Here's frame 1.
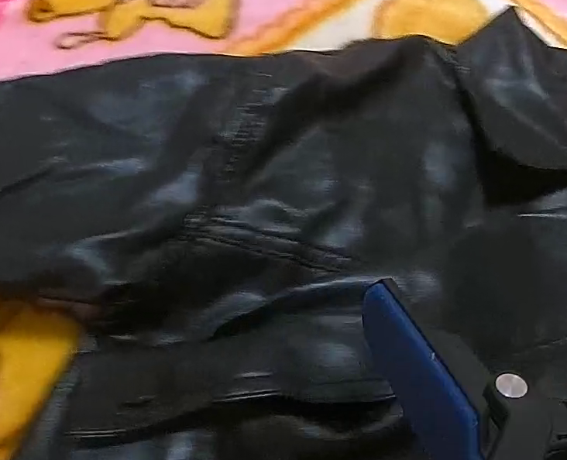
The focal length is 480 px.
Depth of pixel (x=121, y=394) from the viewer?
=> 14.1 centimetres
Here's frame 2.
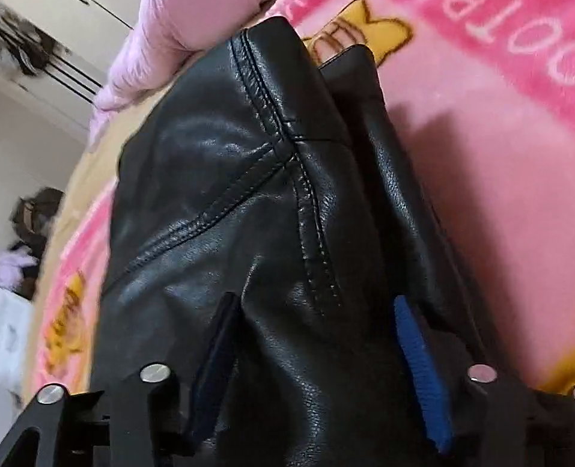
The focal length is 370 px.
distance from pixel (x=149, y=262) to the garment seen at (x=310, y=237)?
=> 8.9 centimetres
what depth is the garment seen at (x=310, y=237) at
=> 12.2 centimetres
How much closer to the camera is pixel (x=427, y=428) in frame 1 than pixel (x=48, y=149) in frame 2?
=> 273.5 centimetres
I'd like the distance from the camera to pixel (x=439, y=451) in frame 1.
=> 8.2 centimetres
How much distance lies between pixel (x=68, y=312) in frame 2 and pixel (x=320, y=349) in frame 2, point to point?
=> 64.0 centimetres
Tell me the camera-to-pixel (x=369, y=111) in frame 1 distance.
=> 25.2 centimetres
